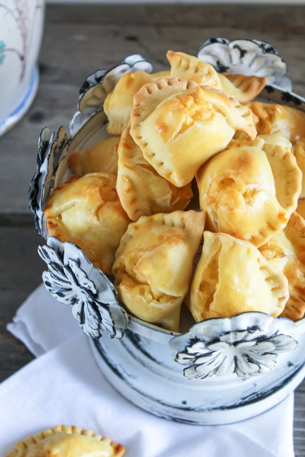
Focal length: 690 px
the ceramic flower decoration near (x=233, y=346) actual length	7.6 cm
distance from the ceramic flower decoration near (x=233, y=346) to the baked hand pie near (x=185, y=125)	14.6 cm
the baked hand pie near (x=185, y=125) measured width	6.8 cm
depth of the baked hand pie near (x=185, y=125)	45.5 cm
